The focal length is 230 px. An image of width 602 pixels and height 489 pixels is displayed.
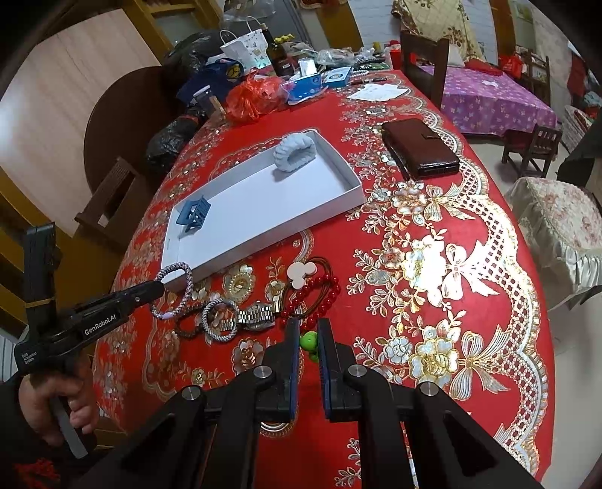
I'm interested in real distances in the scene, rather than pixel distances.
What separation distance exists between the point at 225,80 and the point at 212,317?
0.918m

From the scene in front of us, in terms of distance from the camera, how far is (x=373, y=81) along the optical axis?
544mm

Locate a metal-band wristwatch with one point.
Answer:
[256,316]

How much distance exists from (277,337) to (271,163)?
335mm

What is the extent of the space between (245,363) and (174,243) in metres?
0.284

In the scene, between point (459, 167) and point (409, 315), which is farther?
point (459, 167)

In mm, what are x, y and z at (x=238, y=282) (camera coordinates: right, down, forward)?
(-88, 21, 309)

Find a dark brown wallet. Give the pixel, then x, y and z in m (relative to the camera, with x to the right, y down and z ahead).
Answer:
(420, 149), at (0.184, -0.186, 0.296)

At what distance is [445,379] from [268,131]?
25.14 inches

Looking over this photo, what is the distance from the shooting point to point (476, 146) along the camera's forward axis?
1223 mm

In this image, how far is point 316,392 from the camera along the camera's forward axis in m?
0.207

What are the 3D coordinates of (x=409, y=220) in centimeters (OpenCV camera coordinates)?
(13.4, -5.9, 26.6)

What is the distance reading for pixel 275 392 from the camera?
2.63 inches

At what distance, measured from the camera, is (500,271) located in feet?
0.627

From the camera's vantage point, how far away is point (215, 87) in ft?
2.181

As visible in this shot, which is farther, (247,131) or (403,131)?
(247,131)

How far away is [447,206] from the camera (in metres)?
0.255

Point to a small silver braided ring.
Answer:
(220, 322)

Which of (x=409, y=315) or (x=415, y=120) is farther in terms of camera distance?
(x=415, y=120)

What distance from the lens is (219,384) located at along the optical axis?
0.797ft
